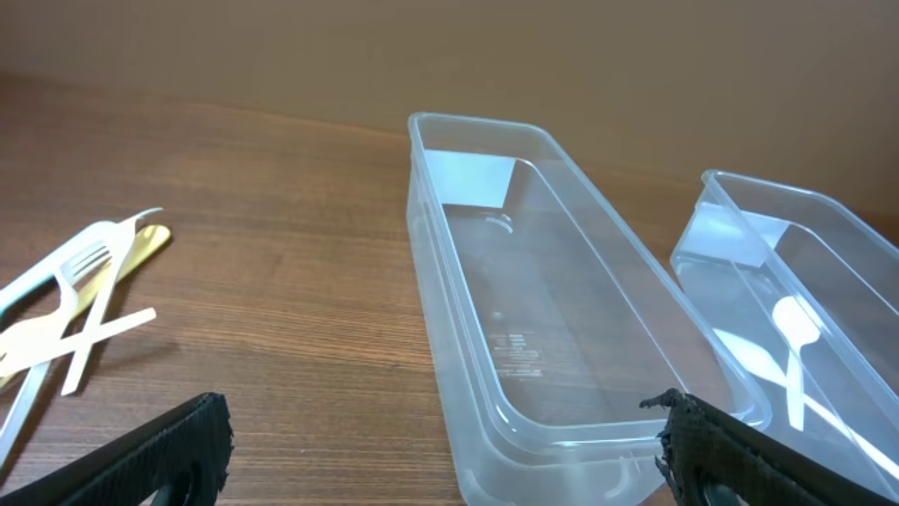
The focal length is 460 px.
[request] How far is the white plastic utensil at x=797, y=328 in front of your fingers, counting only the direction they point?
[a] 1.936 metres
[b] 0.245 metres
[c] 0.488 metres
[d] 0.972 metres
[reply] b
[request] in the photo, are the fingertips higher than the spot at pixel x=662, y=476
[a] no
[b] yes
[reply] b
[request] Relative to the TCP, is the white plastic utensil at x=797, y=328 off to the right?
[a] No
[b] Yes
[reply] b
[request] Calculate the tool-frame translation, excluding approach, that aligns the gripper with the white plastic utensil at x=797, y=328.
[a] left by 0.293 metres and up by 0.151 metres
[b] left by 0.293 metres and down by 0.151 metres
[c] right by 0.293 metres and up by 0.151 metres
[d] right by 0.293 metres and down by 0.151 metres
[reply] d
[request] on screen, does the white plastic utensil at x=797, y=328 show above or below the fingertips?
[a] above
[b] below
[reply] a
